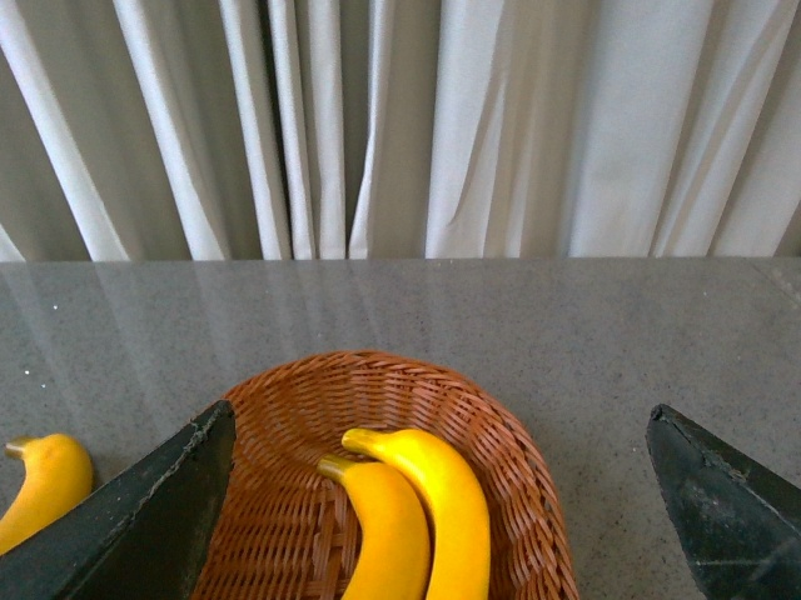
Prompt: If the camera swivels sideways, in which direction, right or left, does the banana at (x=56, y=461) get centred before it is lost?
Response: left

Prompt: If one arm comes in from the left edge of the photo and another from the right, which arm is nearer to the banana at (x=56, y=461), right or left?
Response: left

